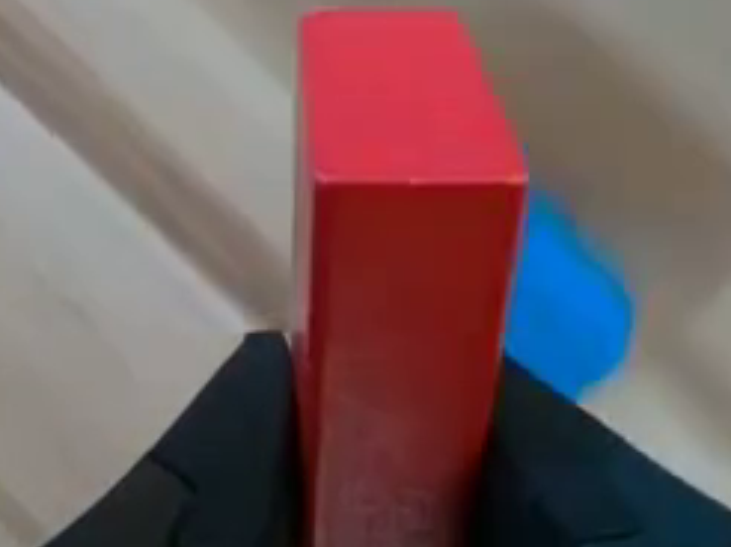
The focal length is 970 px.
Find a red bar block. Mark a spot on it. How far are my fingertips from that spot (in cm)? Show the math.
Where the fingertips would meet: pixel (354, 371), depth ≈ 10.9 cm
Red bar block: pixel (411, 170), depth ≈ 6.7 cm
Forward = object depth − fingertip depth = 6.7 − 10.9 = -4.2 cm
Right of the fingertips ≈ 0.0 cm
Down from the fingertips ≈ -2.1 cm
Distance = √(forward² + right² + down²) = √((-4.2)² + 0.0² + (-2.1)²) = 4.7 cm
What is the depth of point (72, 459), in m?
0.23
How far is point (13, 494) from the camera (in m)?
0.24
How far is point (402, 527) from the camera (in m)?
0.08
